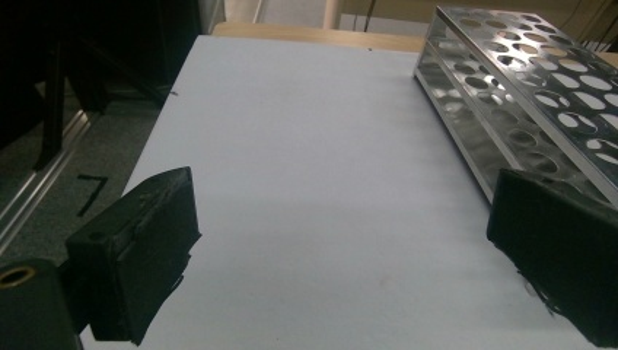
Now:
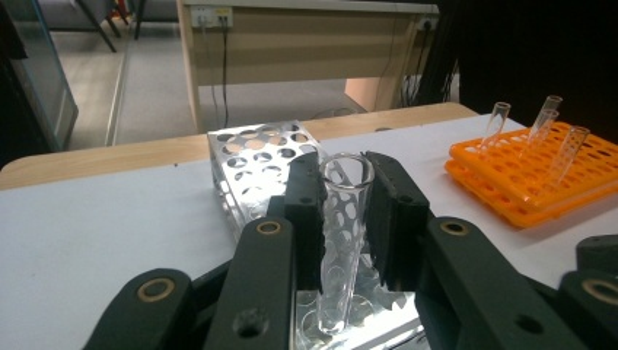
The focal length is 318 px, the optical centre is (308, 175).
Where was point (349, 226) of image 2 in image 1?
moved
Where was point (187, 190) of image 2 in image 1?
[385, 72]
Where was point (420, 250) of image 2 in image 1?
on the gripper
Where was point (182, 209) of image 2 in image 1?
[383, 86]
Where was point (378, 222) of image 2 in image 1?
on the gripper
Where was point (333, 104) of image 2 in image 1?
hidden
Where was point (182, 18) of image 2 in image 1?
out of view
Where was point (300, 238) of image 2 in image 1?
on the gripper
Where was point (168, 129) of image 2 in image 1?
hidden
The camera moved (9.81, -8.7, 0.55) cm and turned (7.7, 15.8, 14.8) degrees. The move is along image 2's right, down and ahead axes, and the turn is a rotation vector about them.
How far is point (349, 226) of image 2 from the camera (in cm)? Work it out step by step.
In image 1: it moved, so can't triangulate
Depth ≈ 9.7 cm
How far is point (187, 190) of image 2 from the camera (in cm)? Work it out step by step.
In image 1: (385, 72)
Lens distortion: small
Without the rotation = (385, 72) rotated by (-7.7, -15.8, -14.8) degrees = (274, 114)
Parallax in x = 274 - 187 = 87 px
Pixels from centre = 274 - 308 = -34 px
Depth = (focal length · move right - pixels from centre · move ahead) / parallax = (318 · 9.81 - (-34) · 0.55) / 87 = (3119.58 - (-18.7)) / 87 = 3138.28 / 87 = 36.1 cm
